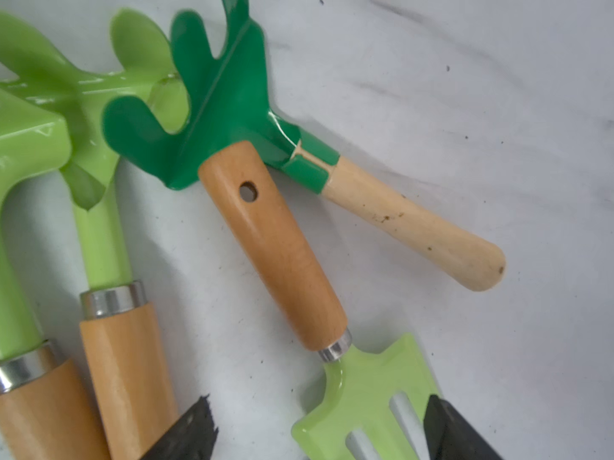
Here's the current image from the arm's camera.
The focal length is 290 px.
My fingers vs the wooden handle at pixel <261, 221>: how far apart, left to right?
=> 2.3cm to the left, more or less.
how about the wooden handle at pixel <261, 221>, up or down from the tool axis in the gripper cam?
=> Should be up.
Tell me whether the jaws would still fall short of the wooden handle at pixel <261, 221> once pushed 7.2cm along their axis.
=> no
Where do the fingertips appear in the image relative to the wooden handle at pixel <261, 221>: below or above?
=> The fingertips appear below the wooden handle at pixel <261, 221> in the image.
